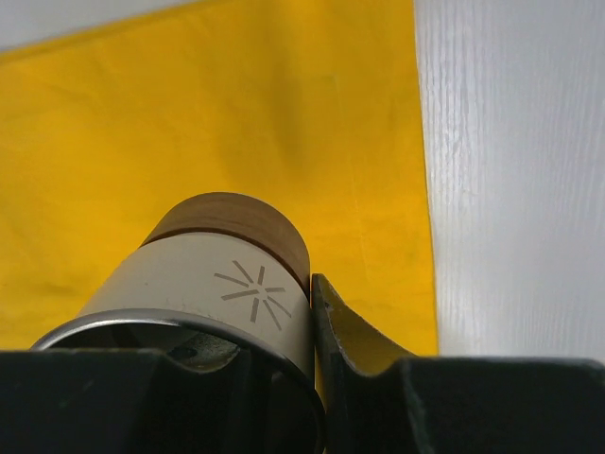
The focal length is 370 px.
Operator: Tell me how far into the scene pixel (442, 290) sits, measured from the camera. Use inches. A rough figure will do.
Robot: 10
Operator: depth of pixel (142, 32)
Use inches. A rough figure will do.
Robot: 7
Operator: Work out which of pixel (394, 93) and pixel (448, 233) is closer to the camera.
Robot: pixel (394, 93)
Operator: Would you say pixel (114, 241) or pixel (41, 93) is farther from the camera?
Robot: pixel (114, 241)
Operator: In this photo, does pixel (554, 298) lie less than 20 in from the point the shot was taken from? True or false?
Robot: true
